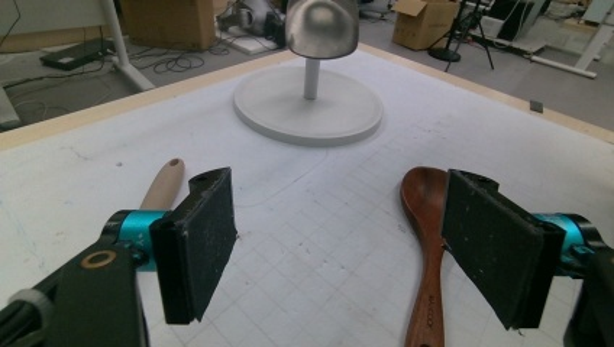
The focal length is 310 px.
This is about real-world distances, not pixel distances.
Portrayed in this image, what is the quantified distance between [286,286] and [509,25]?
3.394 metres

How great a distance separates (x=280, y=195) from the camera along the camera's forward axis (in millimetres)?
304

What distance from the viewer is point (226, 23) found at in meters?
2.394

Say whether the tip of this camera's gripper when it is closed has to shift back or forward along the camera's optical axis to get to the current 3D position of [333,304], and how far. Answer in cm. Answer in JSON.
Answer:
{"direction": "forward", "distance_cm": 11.3}

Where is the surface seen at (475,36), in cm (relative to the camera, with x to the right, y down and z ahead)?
(152.7, -121.9, 279.7)

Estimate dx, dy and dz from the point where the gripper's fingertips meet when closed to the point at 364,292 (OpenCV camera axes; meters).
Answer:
(0.033, 0.084, 0.122)

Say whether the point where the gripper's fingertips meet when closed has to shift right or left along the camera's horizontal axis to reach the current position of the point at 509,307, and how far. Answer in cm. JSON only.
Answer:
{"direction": "right", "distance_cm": 3.5}

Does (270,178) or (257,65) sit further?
(257,65)

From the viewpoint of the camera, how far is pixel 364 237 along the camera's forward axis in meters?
0.274

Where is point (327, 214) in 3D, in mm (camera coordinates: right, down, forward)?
(21, 39, 291)

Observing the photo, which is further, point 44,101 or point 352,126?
point 44,101

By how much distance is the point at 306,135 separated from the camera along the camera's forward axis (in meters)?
0.369

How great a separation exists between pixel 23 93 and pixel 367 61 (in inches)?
68.22

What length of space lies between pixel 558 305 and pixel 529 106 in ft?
1.451

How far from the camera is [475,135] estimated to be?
1.426 ft

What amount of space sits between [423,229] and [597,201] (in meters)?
0.240

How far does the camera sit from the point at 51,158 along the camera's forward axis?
12.27 inches

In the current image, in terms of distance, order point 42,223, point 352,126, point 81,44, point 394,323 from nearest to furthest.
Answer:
point 394,323, point 42,223, point 352,126, point 81,44

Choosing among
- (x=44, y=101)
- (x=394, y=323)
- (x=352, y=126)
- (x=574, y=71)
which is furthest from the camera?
(x=574, y=71)

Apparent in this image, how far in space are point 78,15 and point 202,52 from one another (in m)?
0.699

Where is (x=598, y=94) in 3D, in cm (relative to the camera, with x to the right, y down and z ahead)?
(209.7, -55.6, 223.0)

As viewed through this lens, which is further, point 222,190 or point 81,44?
point 81,44

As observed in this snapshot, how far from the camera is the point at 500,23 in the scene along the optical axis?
8.875ft

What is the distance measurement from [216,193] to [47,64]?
2239 mm

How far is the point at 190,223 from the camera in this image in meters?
0.071

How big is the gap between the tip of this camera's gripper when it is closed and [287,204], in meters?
0.187

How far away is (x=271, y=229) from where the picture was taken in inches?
10.69
